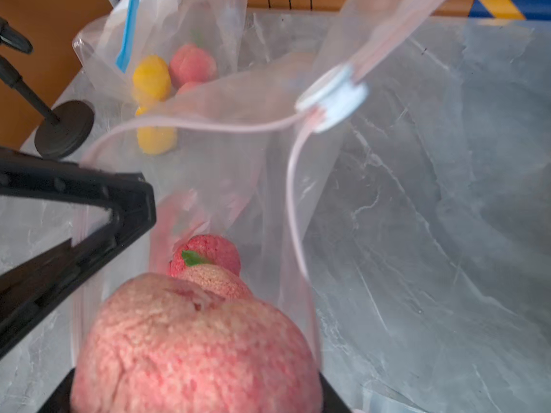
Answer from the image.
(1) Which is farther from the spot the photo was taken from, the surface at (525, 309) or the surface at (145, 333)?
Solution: the surface at (525, 309)
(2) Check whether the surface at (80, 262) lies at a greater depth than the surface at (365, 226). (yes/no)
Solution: no
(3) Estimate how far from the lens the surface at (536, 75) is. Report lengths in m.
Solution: 0.403 m
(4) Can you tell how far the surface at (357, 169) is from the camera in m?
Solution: 0.381 m
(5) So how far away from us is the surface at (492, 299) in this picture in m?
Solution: 0.317 m
